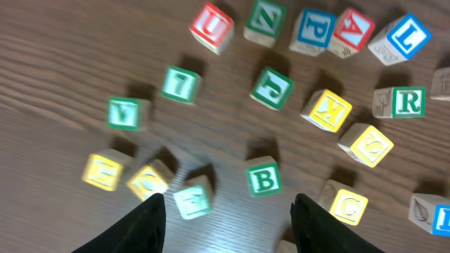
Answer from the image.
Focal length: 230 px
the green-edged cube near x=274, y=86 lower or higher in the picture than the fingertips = Higher
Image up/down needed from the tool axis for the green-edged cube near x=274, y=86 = Up
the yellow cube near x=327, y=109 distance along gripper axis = 13cm
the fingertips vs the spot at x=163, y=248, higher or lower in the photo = Higher
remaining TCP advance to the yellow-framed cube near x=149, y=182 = 11cm
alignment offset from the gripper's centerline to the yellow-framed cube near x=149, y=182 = Left 7cm, then down 7cm
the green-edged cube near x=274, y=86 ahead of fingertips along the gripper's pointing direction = 14cm
